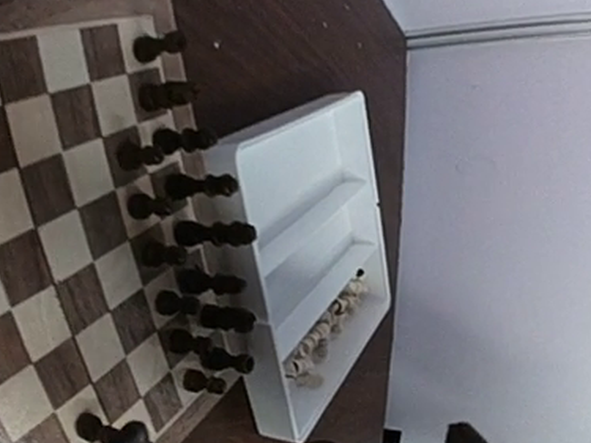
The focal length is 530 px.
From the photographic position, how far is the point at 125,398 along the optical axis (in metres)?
0.29

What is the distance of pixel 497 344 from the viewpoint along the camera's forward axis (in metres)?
0.80

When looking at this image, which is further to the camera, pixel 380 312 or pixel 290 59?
pixel 380 312

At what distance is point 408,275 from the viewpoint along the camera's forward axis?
889 mm

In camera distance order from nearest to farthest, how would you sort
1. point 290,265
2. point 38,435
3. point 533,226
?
point 38,435
point 290,265
point 533,226

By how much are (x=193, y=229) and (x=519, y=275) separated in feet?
2.09

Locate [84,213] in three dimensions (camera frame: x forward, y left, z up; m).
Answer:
(0.268, 0.112, 0.003)

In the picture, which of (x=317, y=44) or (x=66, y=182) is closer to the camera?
(x=66, y=182)

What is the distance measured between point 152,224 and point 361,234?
367 millimetres

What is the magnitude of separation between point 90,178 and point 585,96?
825mm

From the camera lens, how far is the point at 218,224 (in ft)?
1.06

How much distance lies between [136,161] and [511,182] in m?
0.71

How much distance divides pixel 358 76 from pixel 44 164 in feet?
1.71

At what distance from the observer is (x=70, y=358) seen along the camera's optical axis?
257 millimetres

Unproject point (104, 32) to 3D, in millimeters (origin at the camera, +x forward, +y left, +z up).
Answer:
(275, 109, 106)

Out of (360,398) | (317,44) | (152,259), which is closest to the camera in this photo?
(152,259)

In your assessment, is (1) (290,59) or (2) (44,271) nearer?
(2) (44,271)

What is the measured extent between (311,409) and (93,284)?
0.940ft

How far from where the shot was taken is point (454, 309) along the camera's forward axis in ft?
2.75

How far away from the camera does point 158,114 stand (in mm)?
319

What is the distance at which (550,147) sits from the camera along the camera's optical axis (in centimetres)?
81.4

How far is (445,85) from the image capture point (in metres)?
0.93

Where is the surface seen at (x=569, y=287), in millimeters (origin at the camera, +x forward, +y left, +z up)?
(759, -431, -110)
